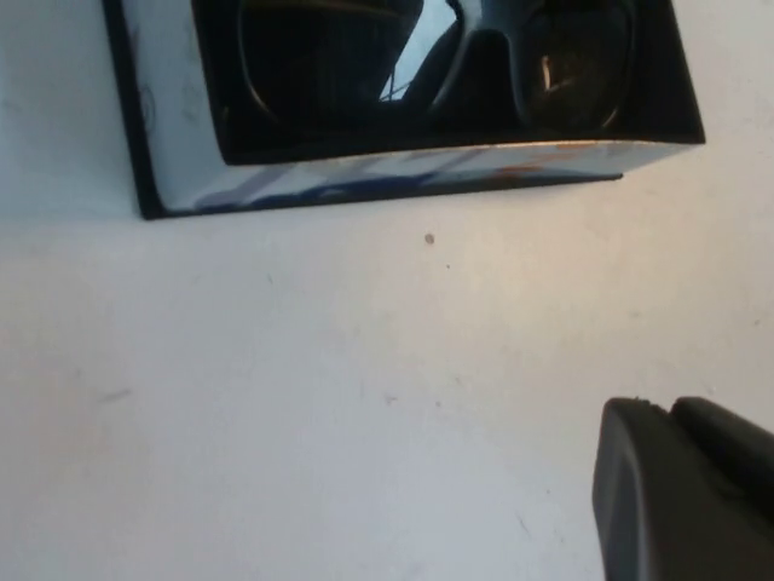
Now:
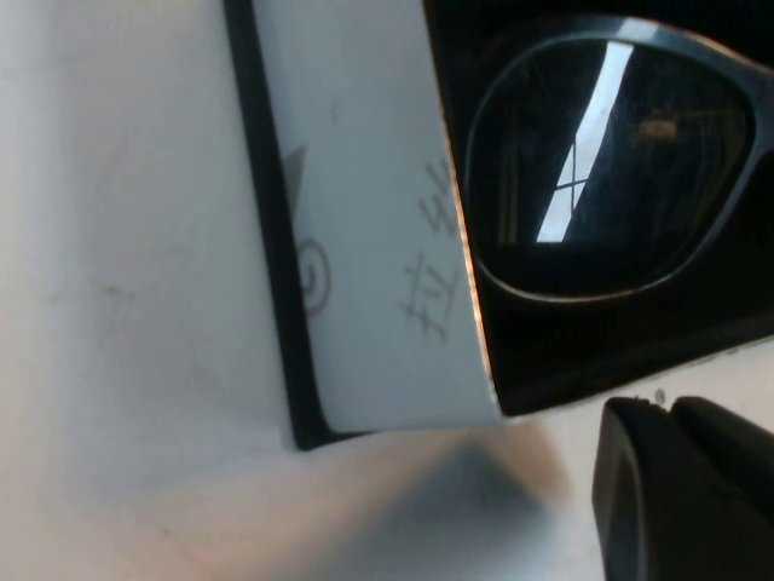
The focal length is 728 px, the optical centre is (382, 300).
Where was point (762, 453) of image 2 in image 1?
on the gripper
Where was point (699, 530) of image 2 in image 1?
on the gripper
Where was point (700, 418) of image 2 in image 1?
on the gripper
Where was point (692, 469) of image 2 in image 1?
on the gripper
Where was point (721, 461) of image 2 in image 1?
on the gripper
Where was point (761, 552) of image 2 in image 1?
on the gripper
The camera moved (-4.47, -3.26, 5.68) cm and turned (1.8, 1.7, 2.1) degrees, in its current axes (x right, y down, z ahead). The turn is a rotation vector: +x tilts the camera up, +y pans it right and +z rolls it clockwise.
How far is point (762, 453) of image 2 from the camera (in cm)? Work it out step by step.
Match in image 1: it moves with the camera, so can't triangulate
Depth ≈ 9.0 cm
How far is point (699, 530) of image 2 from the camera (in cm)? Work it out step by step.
Match in image 1: it moves with the camera, so can't triangulate
Depth ≈ 7.1 cm
